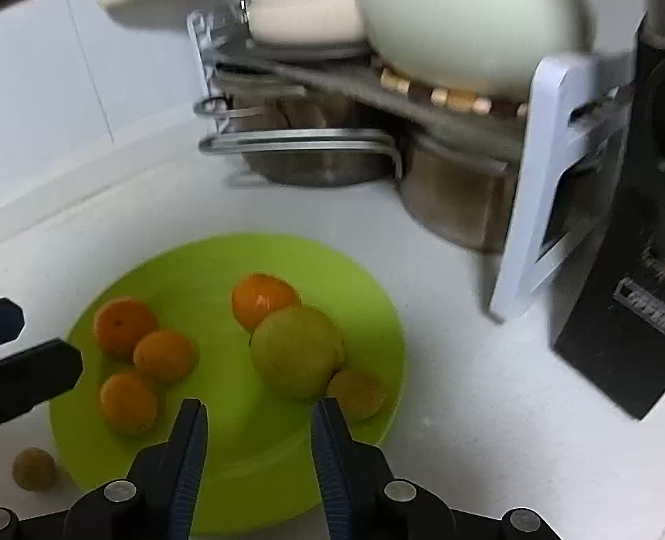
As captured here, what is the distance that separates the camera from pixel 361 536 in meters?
0.068

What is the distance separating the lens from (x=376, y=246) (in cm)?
33.7

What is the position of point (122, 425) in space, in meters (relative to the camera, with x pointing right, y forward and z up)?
(-0.110, 0.197, -0.083)

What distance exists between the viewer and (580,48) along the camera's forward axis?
0.180 m

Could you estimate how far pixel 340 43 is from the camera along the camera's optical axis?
1.027 ft

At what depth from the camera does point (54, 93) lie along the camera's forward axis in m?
0.362

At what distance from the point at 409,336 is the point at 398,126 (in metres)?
0.173

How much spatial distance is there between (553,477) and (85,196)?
51.0cm

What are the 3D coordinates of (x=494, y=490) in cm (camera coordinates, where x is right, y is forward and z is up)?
(8.8, 18.8, -11.0)

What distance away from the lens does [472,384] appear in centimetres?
23.8

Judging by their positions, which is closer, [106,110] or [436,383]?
[436,383]

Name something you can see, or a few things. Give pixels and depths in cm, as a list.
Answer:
- green plate (183, 250): 31.3 cm
- small brown fruit (355, 393): 20.3 cm
- yellow-green fruit (296, 343): 20.8 cm

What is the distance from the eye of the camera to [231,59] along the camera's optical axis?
36.0 cm

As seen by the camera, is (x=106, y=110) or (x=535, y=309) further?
(x=106, y=110)

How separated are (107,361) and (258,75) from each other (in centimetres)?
25.9

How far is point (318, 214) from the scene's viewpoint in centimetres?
37.3

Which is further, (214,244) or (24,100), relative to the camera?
(24,100)

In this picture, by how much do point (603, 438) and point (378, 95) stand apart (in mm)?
247
